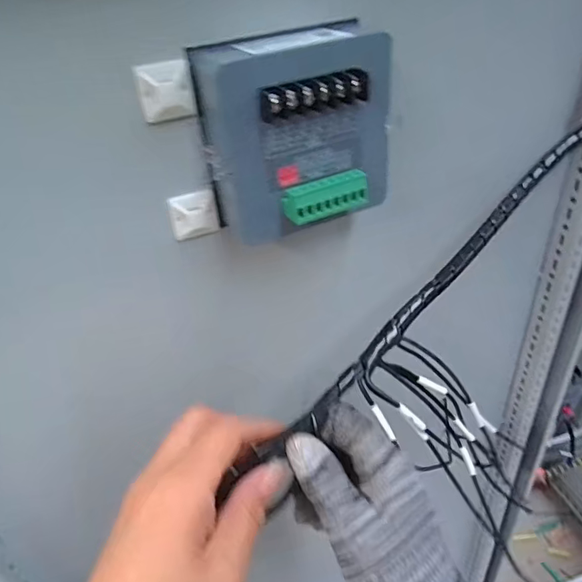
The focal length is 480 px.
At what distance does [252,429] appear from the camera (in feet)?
0.869

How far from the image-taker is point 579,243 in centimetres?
41.1

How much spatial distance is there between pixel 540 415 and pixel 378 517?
0.386 meters

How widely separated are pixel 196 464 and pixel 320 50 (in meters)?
0.204

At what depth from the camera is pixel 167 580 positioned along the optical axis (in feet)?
0.680

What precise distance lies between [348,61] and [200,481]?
0.691 feet

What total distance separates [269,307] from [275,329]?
0.059 feet

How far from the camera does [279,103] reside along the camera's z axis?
214mm

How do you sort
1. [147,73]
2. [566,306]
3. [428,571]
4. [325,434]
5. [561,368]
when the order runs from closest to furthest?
[147,73] → [428,571] → [325,434] → [566,306] → [561,368]

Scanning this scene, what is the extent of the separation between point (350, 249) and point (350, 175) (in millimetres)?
91

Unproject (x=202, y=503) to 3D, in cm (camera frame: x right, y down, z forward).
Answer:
(-4.2, 10.0, 22.5)

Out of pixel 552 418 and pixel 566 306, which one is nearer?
pixel 566 306

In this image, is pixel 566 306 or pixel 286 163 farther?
pixel 566 306

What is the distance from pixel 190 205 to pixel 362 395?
147 millimetres

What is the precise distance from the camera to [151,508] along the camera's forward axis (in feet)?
0.720

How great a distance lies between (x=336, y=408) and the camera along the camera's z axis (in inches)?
10.83

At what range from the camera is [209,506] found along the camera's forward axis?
0.748ft

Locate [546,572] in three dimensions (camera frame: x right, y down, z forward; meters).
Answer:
(0.680, 0.750, 1.277)

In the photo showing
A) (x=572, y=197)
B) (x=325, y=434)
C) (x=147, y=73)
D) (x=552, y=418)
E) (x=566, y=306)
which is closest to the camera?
(x=147, y=73)

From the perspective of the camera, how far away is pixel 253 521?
0.244 metres

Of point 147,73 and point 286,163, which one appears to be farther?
point 286,163

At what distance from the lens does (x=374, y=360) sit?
0.289 metres

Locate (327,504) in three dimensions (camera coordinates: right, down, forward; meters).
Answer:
(0.019, 0.114, 0.255)
